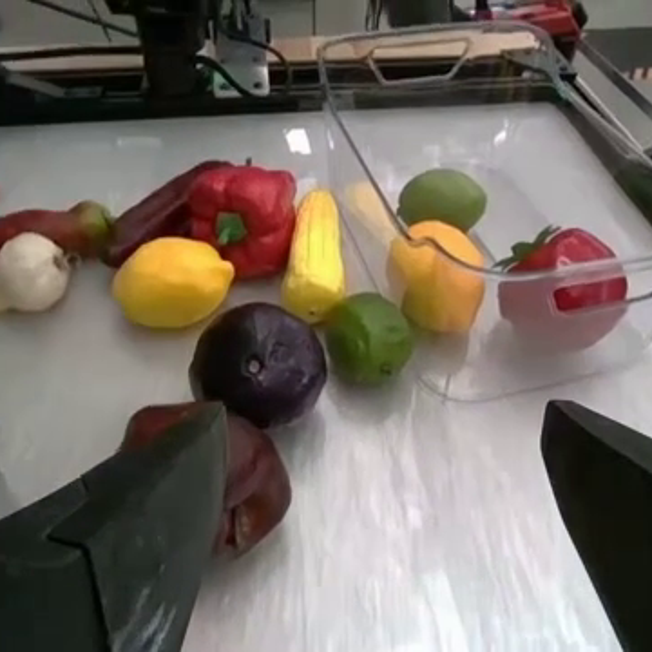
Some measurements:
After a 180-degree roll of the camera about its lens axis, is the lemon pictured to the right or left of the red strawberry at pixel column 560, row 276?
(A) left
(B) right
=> B
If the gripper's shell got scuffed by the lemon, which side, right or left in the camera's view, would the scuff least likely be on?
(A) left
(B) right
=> B
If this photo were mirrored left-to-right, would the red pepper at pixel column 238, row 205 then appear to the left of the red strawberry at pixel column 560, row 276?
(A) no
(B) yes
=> A
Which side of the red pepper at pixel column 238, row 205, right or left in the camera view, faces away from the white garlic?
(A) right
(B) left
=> A
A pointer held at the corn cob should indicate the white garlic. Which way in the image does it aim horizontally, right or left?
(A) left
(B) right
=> A
